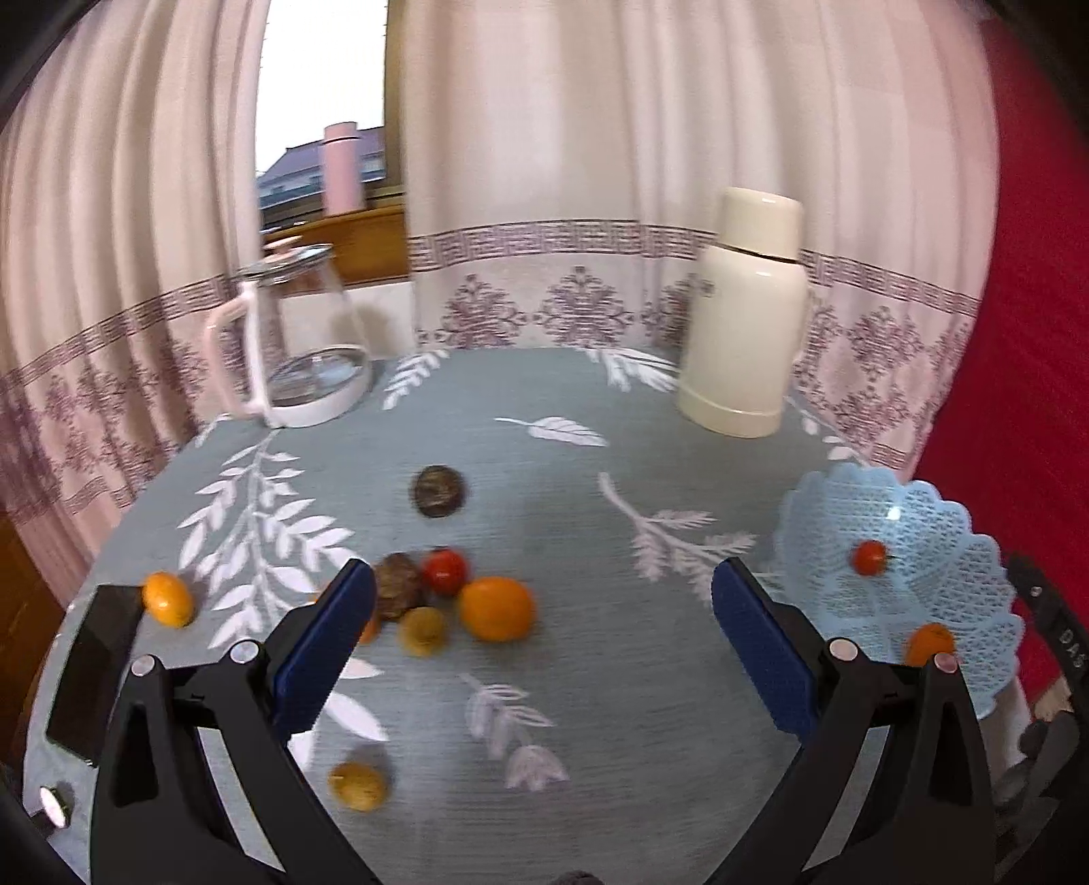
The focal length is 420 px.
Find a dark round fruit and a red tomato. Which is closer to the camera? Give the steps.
Dark round fruit: pixel (438, 491), depth ~ 30.2 cm
Red tomato: pixel (445, 570), depth ~ 23.9 cm
Comparison: 23.9 < 30.2
Closer to the camera: red tomato
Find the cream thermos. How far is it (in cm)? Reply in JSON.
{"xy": [745, 320], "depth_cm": 34.5}
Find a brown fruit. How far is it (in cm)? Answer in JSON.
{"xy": [397, 594], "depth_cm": 22.3}
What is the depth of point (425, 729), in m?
0.17
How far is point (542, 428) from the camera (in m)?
0.40
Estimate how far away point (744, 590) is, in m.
0.09
